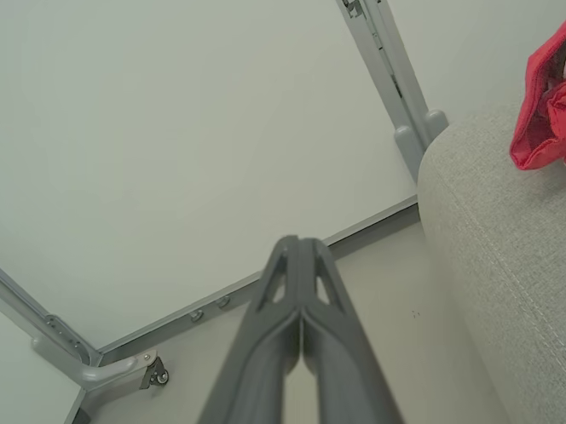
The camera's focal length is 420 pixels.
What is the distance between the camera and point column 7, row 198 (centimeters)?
90.3 centimetres
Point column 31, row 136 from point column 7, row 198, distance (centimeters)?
16.7 centimetres
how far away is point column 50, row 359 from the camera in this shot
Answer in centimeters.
94.4 centimetres
